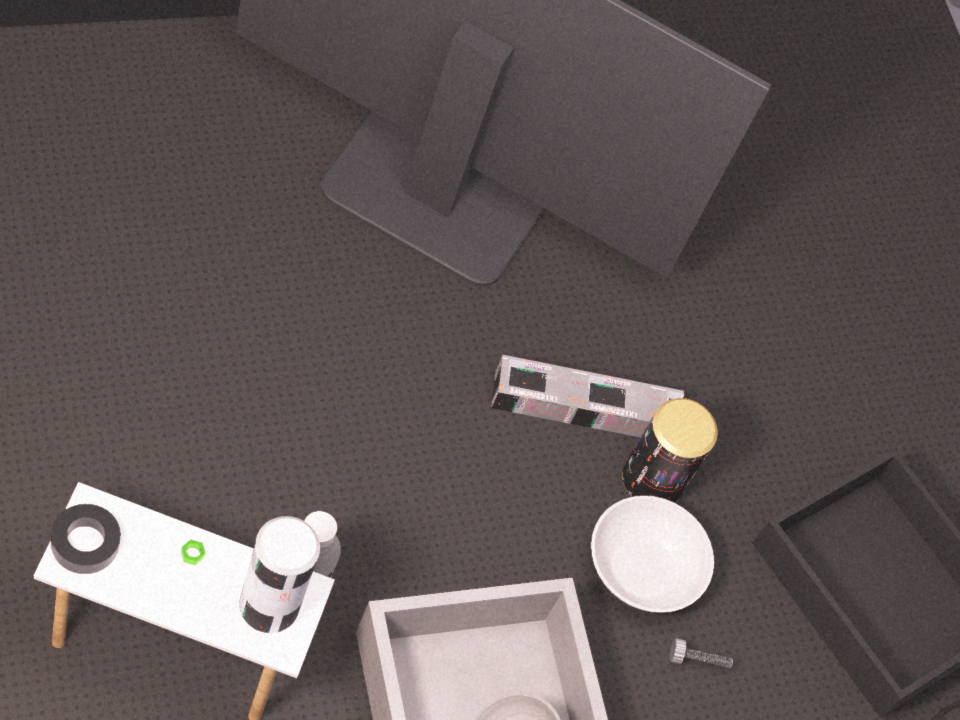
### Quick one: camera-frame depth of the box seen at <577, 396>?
7.0 feet

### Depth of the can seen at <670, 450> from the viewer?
6.6 feet

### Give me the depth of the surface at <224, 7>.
10.6 feet

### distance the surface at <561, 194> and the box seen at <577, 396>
0.7 feet

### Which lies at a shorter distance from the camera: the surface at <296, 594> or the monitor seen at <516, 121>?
the surface at <296, 594>

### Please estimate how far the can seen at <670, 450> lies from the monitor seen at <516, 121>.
1.2 feet

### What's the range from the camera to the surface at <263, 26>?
7.2 feet

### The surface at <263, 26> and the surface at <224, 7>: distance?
3.5 feet

